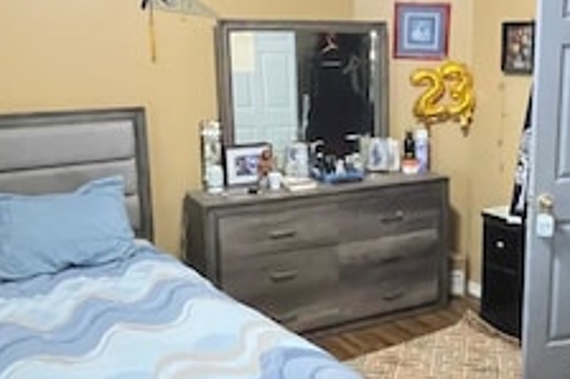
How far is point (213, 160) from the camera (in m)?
3.682
